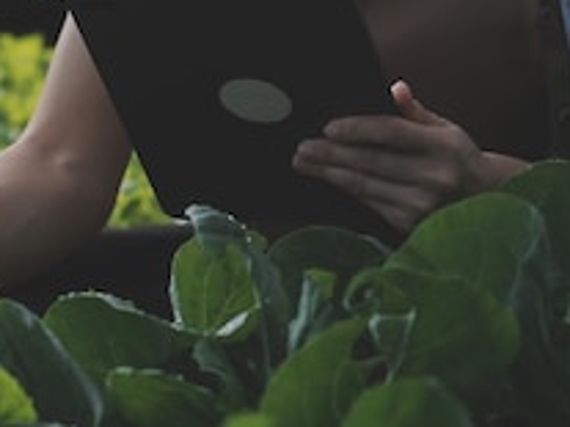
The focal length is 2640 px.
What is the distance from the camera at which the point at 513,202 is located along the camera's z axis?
4.70 ft

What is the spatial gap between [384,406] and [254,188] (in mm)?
1335

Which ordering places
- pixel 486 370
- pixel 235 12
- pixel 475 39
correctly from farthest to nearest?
pixel 475 39 > pixel 235 12 > pixel 486 370

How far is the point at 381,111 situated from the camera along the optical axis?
233 cm

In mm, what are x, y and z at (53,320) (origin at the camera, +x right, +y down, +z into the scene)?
(-133, 62, 1524)

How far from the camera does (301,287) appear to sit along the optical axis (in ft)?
5.21

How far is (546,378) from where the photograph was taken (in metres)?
1.46

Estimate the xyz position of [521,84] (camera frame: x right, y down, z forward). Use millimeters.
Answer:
(243, -133, 2703)

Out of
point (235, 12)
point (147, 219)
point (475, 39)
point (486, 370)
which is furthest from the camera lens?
point (147, 219)

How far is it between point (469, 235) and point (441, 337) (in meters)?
0.09

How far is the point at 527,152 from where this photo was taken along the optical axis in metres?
2.77

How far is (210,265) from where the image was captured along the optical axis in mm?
1548

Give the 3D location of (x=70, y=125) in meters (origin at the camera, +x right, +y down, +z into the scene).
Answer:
(-0.22, -0.09, 2.78)

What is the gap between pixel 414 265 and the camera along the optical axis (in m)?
1.46

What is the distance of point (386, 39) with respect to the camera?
270 centimetres

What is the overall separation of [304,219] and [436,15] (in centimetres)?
29

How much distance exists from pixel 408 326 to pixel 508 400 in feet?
0.33

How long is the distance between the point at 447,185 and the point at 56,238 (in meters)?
0.59

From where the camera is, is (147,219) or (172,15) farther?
(147,219)

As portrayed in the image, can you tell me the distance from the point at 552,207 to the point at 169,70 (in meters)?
0.89

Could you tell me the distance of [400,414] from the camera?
121 cm

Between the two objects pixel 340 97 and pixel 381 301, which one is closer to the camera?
pixel 381 301

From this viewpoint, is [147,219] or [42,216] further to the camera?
[147,219]
